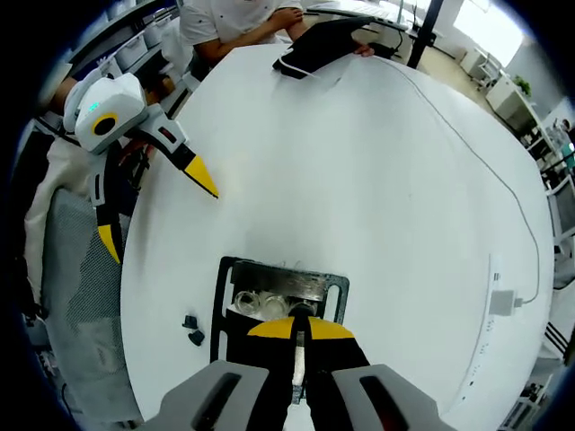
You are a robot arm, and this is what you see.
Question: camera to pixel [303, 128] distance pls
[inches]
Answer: 9.3 in

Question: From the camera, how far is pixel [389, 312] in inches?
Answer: 7.1 in

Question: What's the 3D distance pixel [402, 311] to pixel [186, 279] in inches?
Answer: 10.1 in

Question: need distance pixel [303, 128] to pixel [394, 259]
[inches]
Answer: 8.0 in

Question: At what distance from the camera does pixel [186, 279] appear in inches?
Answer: 7.6 in

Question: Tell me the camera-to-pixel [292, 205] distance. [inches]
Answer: 8.3 in

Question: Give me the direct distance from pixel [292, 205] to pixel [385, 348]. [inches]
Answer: 7.9 in

